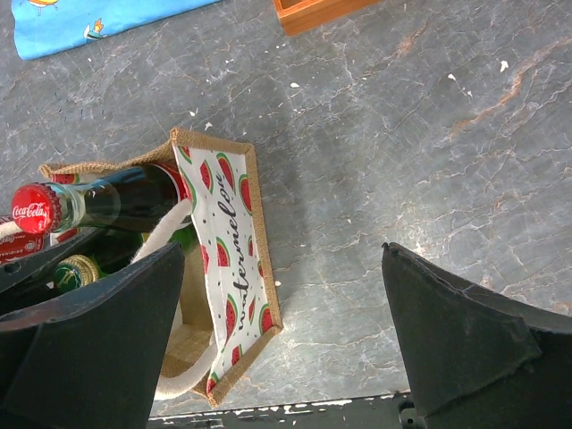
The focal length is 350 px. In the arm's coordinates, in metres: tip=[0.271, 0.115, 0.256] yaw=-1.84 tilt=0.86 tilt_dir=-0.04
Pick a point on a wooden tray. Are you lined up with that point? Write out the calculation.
Wooden tray: pixel (298, 15)
Where the gripper would land if it went straight down: (338, 217)
Offset right in the image ≈ -0.035 m
Offset up in the image ≈ 0.200 m
Image right, in the arm's axes = (cos(yaw), sin(yaw)) = (cos(-1.84), sin(-1.84)) = (-0.266, -0.964)
Image up, in the arm's axes = (-sin(yaw), cos(yaw)) = (0.964, -0.266)
Move = offset right * image right + offset up * image up = -0.035 * (-0.266, -0.964) + 0.200 * (0.964, -0.266) = (0.202, -0.019) m
Target = tip + move = (0.271, 0.115) + (0.202, -0.019) = (0.473, 0.096) m
Length of the move = sqrt(0.202^2 + (-0.019)^2) = 0.203 m
Lined up (within 0.02 m)? 0.203 >= 0.02, so no
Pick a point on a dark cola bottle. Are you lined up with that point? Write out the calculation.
Dark cola bottle: pixel (128, 200)
Where the gripper would land if it went straight down: (338, 217)
Offset right in the image ≈ -0.118 m
Offset up in the image ≈ 0.021 m
Image right, in the arm's axes = (cos(yaw), sin(yaw)) = (cos(-1.84), sin(-1.84)) = (-0.266, -0.964)
Image up, in the arm's axes = (-sin(yaw), cos(yaw)) = (0.964, -0.266)
Move = offset right * image right + offset up * image up = -0.118 * (-0.266, -0.964) + 0.021 * (0.964, -0.266) = (0.052, 0.108) m
Target = tip + move = (0.271, 0.115) + (0.052, 0.108) = (0.323, 0.223) m
Length of the move = sqrt(0.052^2 + 0.108^2) = 0.120 m
Lined up (within 0.02 m)? 0.120 >= 0.02, so no
